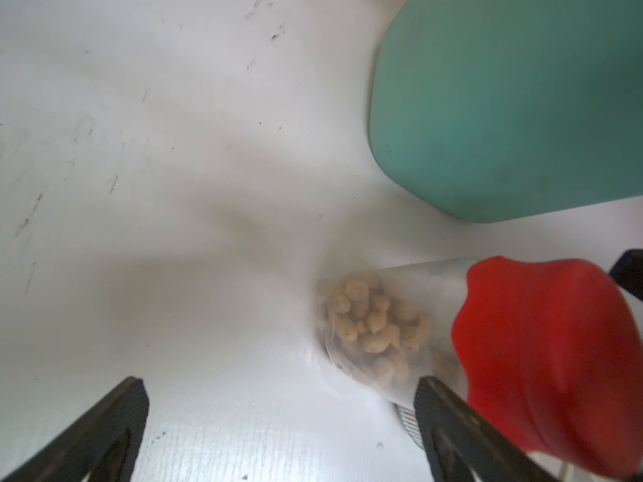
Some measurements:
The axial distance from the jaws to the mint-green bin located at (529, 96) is one hundred millimetres.
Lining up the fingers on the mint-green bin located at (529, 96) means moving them one hundred thirty-two millimetres right and eighty-four millimetres up.
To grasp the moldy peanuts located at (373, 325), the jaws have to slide right.
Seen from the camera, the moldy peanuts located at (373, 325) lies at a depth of one hundred forty-seven millimetres.
